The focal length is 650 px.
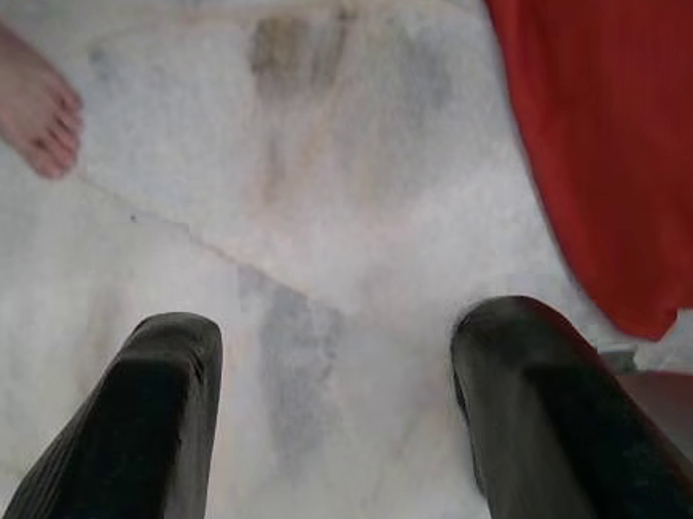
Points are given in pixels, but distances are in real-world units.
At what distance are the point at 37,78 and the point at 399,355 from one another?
1.501 feet

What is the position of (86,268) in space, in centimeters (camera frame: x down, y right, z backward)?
(0.9, -27.2, -65.7)

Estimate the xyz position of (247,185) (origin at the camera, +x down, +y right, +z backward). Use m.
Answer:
(-0.074, -0.101, -0.653)

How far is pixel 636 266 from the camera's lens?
55.9 cm

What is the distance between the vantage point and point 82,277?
65.7 cm

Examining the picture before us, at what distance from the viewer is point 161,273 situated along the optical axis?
65.4cm

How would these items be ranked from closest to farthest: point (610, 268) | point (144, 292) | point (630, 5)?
1. point (630, 5)
2. point (610, 268)
3. point (144, 292)

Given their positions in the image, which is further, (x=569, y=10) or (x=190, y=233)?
(x=190, y=233)

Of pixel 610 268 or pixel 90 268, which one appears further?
pixel 90 268

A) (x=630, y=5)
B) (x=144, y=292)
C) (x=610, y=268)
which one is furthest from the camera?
(x=144, y=292)

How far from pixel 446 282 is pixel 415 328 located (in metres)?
0.06

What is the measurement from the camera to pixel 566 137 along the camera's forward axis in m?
0.59

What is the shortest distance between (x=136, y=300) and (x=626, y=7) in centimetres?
50.6

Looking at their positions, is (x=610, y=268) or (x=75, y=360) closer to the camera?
(x=610, y=268)

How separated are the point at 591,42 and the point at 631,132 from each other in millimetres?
82

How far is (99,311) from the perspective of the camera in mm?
655

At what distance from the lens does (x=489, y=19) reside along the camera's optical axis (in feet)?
2.12

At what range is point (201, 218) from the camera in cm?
65.4

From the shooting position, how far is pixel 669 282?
1.764 ft

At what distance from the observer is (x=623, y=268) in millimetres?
573

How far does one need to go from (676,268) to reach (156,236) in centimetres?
47.1

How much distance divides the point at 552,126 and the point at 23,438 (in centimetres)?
61.4

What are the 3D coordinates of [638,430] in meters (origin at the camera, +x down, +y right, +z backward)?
(0.017, 0.029, -0.067)
